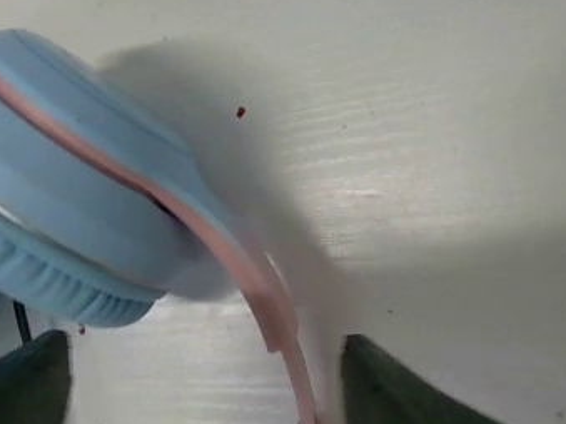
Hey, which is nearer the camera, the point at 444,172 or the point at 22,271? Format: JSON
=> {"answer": "point at 22,271"}
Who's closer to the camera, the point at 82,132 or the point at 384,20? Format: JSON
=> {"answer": "point at 82,132"}
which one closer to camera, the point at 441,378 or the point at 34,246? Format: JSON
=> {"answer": "point at 34,246"}
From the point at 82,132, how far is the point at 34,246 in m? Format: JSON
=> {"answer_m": 0.028}
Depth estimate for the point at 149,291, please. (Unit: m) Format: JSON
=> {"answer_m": 0.165}
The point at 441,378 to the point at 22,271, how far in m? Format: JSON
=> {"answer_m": 0.117}
